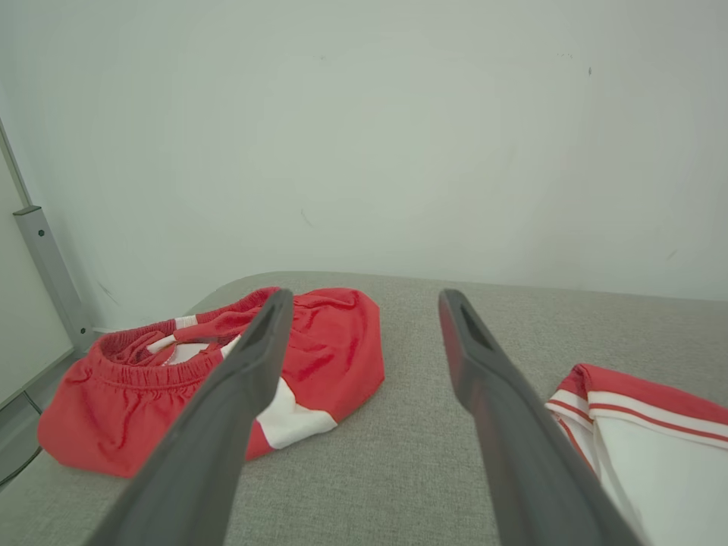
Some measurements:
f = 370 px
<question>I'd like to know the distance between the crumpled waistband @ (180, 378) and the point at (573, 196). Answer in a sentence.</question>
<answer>My estimate is 0.509 metres.</answer>
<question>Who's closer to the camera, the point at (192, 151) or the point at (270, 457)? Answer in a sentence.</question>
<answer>That's the point at (270, 457).</answer>
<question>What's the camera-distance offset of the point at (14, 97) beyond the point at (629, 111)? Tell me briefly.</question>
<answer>0.112 metres behind.</answer>
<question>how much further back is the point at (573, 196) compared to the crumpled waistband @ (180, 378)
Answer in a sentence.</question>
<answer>The gap is 0.256 metres.</answer>
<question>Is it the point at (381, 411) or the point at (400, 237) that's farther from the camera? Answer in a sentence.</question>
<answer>The point at (400, 237) is further away.</answer>
